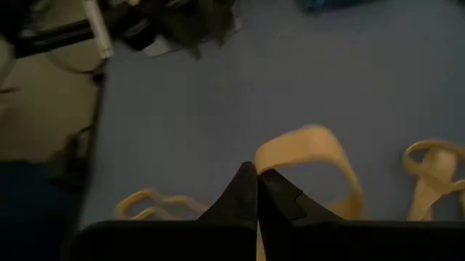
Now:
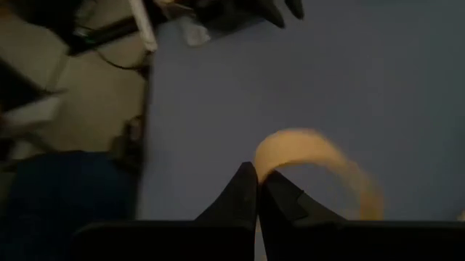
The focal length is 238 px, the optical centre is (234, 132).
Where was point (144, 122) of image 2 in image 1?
[93, 135]
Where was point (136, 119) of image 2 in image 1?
[83, 131]
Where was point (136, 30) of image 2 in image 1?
[92, 35]
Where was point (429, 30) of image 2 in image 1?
[367, 56]
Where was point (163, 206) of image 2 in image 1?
hidden
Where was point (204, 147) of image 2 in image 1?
[154, 163]
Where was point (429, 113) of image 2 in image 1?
[363, 134]
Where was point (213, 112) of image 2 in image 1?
[167, 126]
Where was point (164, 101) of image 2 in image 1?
[116, 113]
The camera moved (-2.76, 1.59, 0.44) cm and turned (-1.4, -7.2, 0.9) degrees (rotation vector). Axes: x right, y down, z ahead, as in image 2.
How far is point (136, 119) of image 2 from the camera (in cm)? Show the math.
Same point in image 1: (83, 131)
Lens distortion: small
Corrected for the turn = (83, 131) rotated by (1.4, 7.2, -0.9) degrees = (122, 127)
Disparity in x = 122 − 136 = -14 px
Pixels from centre = 122 − 234 = -112 px
Depth = (focal length × move right − pixels from centre × move ahead) ÷ disparity = (238 × (-2.76) − (-112) × 0.44) ÷ (-14) = (-656.88 − (-49.28)) ÷ (-14) = -607.6 ÷ (-14) = 43.4 cm
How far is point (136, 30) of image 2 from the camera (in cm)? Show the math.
Same point in image 1: (92, 35)
Lens distortion: small
Corrected for the turn = (92, 35) rotated by (1.4, 7.2, -0.9) degrees = (127, 36)
Disparity in x = 127 − 136 = -9 px, too small to triangulate
Estimated depth ≈ 63.1 cm
